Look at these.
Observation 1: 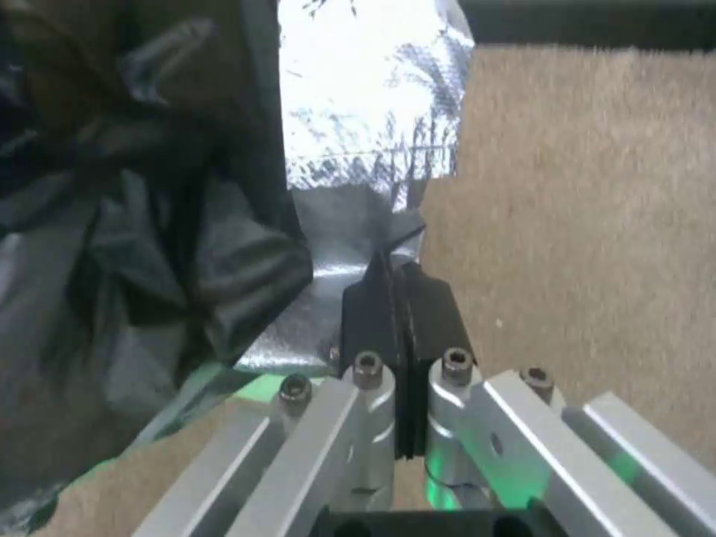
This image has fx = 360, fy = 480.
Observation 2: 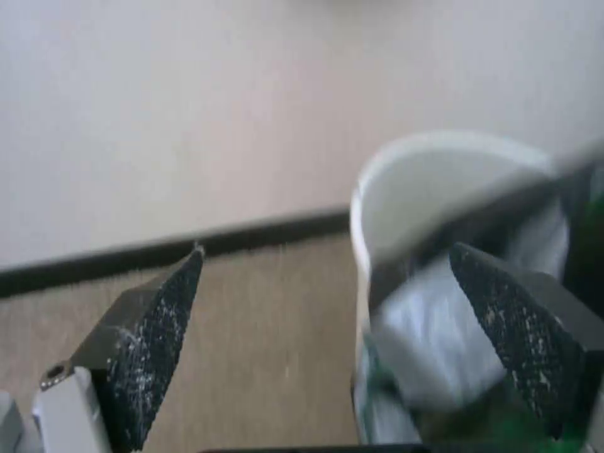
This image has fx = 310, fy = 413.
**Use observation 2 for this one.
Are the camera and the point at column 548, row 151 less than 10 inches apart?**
No.

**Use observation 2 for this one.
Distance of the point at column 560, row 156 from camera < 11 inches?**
No.

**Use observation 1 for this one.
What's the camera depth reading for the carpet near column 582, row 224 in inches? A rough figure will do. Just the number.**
16

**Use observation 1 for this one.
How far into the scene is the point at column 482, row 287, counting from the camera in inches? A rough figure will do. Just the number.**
15

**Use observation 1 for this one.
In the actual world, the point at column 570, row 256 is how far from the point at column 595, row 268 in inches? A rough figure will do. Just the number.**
1

